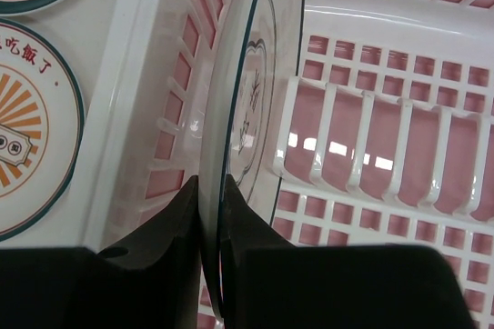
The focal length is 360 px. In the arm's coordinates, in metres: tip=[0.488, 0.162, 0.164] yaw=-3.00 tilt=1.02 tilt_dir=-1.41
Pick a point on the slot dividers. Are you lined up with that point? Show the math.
Slot dividers: at (402, 143)
Spot straight below the gripper: (213, 182)
Offset right in the picture ≈ 0.129 m
Offset up in the picture ≈ 0.028 m
Picture right, in the arm's axes = (cos(yaw), sin(yaw)) = (cos(-3.00), sin(-3.00)) = (-0.990, -0.141)
Picture up, in the arm's axes = (-sin(yaw), cos(yaw)) = (0.141, -0.990)
Move = offset right × picture right + offset up × picture up = 0.129 × (-0.990, -0.141) + 0.028 × (0.141, -0.990) = (-0.124, -0.046) m
New position = tip + move = (0.488, 0.162) + (-0.124, -0.046) = (0.364, 0.116) m
Distance to move = √((-0.124)² + (-0.046)²) = 0.132 m
Lined up (within 0.02 m)? 0.132 ≥ 0.02, so no
